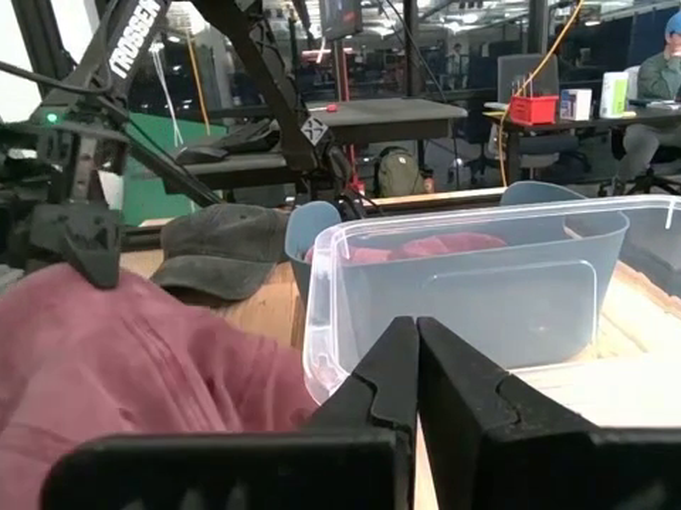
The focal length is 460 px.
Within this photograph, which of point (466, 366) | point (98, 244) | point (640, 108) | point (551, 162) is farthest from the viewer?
point (551, 162)

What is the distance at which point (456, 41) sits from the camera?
3431mm

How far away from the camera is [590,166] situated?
322.3 centimetres

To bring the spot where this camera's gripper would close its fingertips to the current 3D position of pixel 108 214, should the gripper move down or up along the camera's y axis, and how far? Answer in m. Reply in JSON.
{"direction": "up", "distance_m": 0.049}

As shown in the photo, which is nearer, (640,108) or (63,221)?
(63,221)

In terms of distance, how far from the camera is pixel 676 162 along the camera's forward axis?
2780 millimetres

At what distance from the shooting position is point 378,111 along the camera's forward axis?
1.215 meters

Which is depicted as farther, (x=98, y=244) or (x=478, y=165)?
(x=478, y=165)

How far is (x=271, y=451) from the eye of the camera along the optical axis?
35mm

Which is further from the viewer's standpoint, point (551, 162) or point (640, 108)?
point (551, 162)

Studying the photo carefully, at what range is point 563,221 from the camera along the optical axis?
0.314 meters

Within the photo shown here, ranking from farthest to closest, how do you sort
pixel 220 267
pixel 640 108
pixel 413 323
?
pixel 640 108, pixel 220 267, pixel 413 323

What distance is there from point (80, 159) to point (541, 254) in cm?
33.3

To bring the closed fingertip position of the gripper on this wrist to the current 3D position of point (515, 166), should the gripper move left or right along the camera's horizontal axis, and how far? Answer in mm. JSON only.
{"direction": "right", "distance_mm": 1071}

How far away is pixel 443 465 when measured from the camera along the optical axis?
7.8 centimetres

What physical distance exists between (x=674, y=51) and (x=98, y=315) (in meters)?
3.394

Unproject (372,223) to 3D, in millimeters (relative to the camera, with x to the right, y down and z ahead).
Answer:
(21, -21, 296)

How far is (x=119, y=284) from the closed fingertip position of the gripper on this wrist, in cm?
26.7

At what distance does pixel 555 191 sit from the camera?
46.1 cm

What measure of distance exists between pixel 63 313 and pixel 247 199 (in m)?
0.828

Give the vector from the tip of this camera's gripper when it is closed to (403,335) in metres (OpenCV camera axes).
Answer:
(-0.006, -0.003, -0.016)

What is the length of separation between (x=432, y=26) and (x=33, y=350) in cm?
372.9

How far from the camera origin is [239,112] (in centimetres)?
361.9

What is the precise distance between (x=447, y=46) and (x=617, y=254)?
356.8 centimetres

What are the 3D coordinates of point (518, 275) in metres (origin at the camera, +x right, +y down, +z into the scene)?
(0.124, 0.014, 0.311)

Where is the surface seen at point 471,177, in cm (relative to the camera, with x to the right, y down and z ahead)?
(101.0, -59.3, 345.5)

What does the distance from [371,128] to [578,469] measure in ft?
3.544
